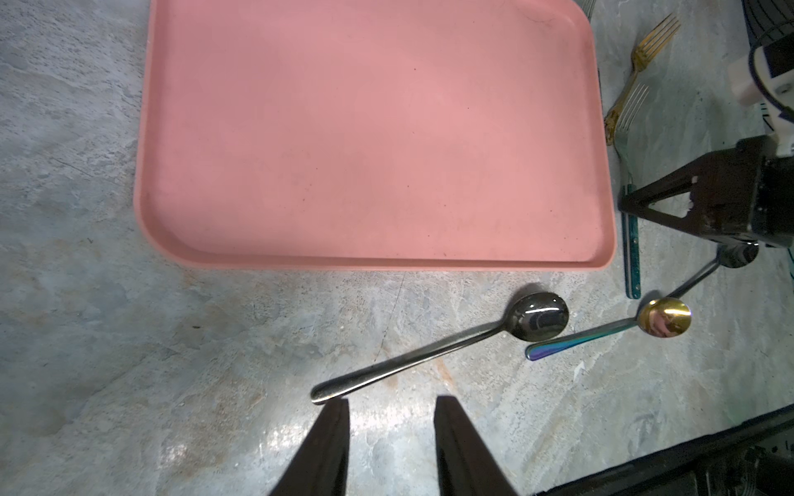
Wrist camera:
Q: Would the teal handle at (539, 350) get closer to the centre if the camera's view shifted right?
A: yes
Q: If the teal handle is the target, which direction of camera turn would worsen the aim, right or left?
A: left
